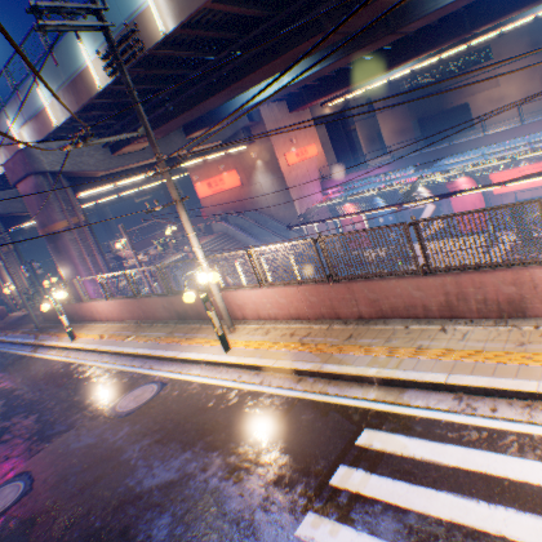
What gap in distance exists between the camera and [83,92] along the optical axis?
18163 mm

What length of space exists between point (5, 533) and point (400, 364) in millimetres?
7572

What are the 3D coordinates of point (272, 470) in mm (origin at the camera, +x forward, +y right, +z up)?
(6896, 95, -3081)

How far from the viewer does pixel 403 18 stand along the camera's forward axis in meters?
16.1

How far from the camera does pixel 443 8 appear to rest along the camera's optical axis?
1519 cm

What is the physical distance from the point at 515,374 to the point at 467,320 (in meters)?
1.97

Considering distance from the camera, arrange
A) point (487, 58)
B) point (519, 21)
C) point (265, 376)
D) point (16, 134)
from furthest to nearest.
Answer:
point (487, 58) → point (519, 21) → point (16, 134) → point (265, 376)

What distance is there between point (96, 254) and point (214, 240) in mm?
11243

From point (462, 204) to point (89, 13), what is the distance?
27.0 m

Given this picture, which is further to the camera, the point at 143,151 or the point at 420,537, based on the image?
the point at 143,151

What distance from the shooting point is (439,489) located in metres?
5.25

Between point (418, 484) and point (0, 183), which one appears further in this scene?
point (0, 183)

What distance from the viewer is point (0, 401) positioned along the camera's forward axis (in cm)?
1590

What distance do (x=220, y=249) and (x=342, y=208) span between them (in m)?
11.8

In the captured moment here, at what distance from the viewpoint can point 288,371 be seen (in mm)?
9403

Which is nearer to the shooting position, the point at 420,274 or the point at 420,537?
the point at 420,537

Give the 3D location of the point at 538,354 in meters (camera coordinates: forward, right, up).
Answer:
(6.30, 4.31, -1.32)

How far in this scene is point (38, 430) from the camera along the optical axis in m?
12.2

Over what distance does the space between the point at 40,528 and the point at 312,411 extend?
16.4ft

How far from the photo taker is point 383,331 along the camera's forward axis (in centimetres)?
908

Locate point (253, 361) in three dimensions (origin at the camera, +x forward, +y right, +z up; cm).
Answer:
(1029, -33, -211)

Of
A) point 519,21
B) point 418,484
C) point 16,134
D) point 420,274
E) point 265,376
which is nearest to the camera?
point 418,484

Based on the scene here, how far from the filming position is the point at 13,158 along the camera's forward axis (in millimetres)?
23808
